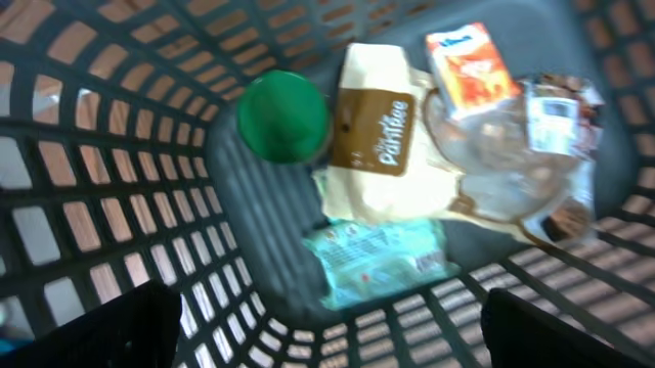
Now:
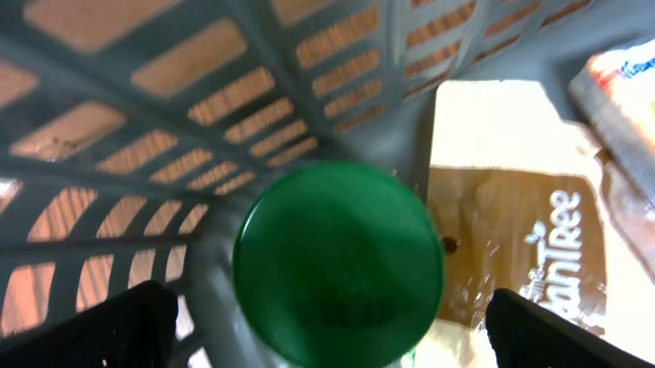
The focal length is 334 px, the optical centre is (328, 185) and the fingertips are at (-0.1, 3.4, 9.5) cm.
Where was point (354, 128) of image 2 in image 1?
[303, 66]
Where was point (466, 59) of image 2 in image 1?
[362, 31]
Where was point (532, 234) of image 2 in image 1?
[382, 120]
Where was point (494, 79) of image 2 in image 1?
[377, 43]
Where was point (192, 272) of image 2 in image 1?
[207, 148]
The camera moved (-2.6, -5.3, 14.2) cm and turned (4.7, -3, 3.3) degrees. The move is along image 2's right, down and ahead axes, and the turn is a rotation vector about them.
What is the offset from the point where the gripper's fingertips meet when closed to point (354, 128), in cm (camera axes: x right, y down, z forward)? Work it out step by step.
In image 1: (303, 66)
Lens distortion: small
With the camera's turn undone = (303, 66) rotated by (-4.7, 3, -3.3) degrees = (315, 97)
Shift in x = 315 - 354 = -39 px
Pixels from centre = 315 - 328 = -13 px
Depth = (focal length * move right - pixels from centre * move ahead) / shift = (334 * (-2.6) - (-13) * 14.2) / (-39) = (-868.4 - (-184.6)) / (-39) = -683.8 / (-39) = 17.5 cm
Right of the camera = (x - centre x) * depth / focal length = (354 - 328) * 17.5 / 334 = 1.4 cm
Down from the camera = (y - centre y) * depth / focal length = (128 - 185) * 17.5 / 334 = -3.0 cm
From the fingertips = (right, down, depth) - fingertips = (1.4, -3.0, 17.5) - (-0.1, 3.4, 9.5) = (1.5, -6.4, 8.0) cm
Between the fingers? no
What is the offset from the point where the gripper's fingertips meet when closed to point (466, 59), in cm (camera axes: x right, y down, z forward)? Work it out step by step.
In image 1: (362, 31)
Lens distortion: small
With the camera's turn undone = (362, 31) rotated by (-4.7, 3, -3.3) degrees = (370, 60)
Shift in x = 370 - 466 = -96 px
Pixels from centre = 370 - 328 = 42 px
Depth = (focal length * move right - pixels from centre * move ahead) / shift = (334 * (-2.6) - 42 * 14.2) / (-96) = (-868.4 - 596.4) / (-96) = -1464.8 / (-96) = 15.3 cm
Right of the camera = (x - centre x) * depth / focal length = (466 - 328) * 15.3 / 334 = 6.3 cm
Down from the camera = (y - centre y) * depth / focal length = (59 - 185) * 15.3 / 334 = -5.8 cm
From the fingertips = (right, down, depth) - fingertips = (6.3, -5.8, 15.3) - (-0.1, 3.4, 9.5) = (6.4, -9.2, 5.8) cm
Between the fingers? no
